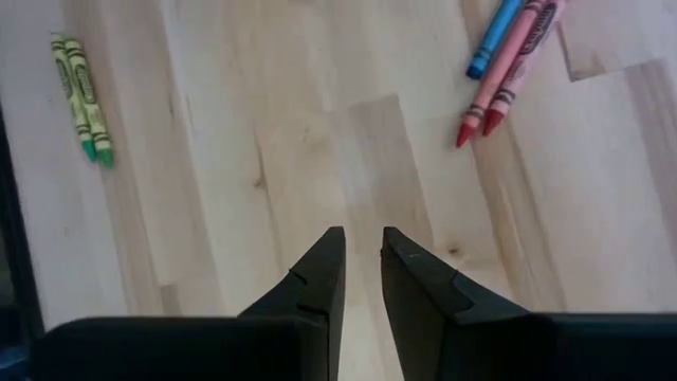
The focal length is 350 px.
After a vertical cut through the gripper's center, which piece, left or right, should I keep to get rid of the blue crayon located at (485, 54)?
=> Left.
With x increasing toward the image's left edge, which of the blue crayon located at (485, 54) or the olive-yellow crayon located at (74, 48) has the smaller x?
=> The blue crayon.
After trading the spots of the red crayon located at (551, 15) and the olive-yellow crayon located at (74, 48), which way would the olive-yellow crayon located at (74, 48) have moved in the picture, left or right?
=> Right.
